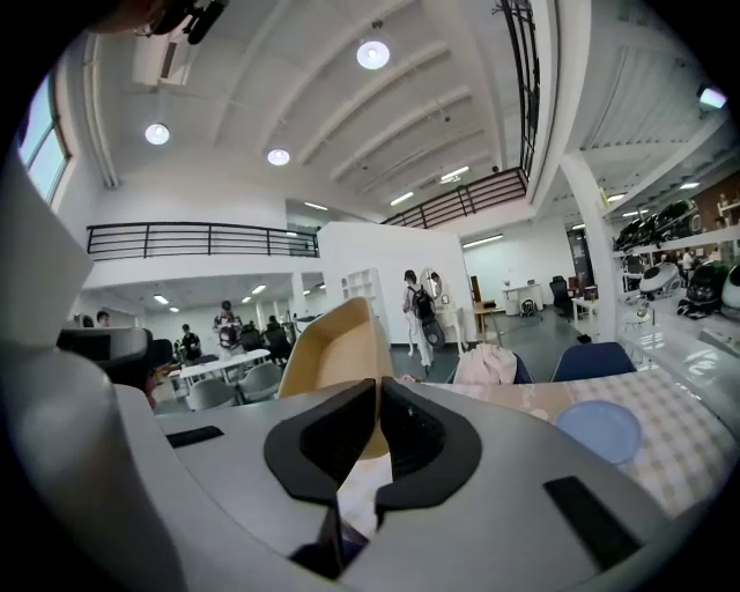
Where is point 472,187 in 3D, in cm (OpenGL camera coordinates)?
(253.1, 282.5, -385.9)

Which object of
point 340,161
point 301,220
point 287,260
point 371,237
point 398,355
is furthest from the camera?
point 301,220

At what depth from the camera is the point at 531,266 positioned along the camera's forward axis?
3.849m

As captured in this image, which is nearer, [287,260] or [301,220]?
[287,260]

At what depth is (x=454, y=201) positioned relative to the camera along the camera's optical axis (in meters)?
4.218

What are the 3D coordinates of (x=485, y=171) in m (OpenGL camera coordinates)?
(4.541, 5.155, -5.719)

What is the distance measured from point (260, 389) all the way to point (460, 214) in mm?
5345

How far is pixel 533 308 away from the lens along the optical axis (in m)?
3.476

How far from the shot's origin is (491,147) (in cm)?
456.1

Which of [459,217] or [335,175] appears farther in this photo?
[335,175]

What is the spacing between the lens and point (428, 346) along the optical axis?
2.639 meters

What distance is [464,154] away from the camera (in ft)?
17.202

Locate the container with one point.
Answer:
[337, 346]

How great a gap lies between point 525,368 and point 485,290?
487.5 centimetres

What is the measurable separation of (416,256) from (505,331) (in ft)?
8.069

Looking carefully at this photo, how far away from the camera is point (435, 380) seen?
2066 millimetres

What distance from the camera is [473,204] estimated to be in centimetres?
387.6

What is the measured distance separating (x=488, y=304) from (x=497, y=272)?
282.3 centimetres
